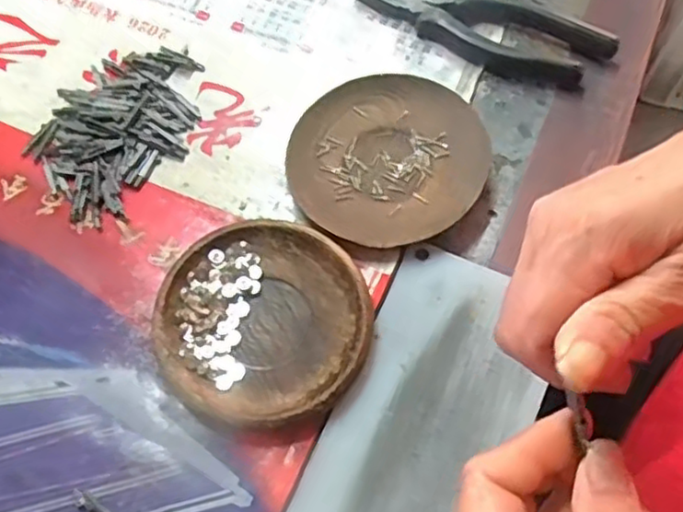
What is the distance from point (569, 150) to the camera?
0.411m

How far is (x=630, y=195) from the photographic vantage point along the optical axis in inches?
8.55

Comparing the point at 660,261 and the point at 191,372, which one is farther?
the point at 191,372

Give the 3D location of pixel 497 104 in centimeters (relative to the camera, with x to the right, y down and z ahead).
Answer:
(9.9, -9.6, 43.1)

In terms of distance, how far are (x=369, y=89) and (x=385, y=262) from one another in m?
0.116

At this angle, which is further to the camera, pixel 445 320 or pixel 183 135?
pixel 183 135

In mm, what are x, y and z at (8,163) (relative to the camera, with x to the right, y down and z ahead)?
(-209, -58, 427)

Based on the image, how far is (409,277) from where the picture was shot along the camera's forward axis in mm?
373

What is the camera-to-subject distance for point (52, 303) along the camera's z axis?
38.7 centimetres

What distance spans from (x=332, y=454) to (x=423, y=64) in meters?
0.255

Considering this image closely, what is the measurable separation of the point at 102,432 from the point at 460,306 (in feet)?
0.651

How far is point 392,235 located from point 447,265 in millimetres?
35

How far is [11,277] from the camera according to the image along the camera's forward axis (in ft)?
1.297

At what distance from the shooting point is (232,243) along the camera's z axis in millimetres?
383

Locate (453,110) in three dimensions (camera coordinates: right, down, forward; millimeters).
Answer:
(67, -87, 411)

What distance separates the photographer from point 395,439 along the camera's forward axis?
33.6 centimetres

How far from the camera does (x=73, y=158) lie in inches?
16.62

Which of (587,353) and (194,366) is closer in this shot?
(587,353)

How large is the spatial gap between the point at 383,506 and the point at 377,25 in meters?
0.308

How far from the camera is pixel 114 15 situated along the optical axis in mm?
478

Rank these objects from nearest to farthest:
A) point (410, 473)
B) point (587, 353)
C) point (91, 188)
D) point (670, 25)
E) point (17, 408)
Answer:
point (587, 353)
point (410, 473)
point (17, 408)
point (91, 188)
point (670, 25)

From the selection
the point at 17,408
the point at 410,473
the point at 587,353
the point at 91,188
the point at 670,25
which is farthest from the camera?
the point at 670,25

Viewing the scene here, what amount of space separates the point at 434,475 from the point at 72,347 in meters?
0.206
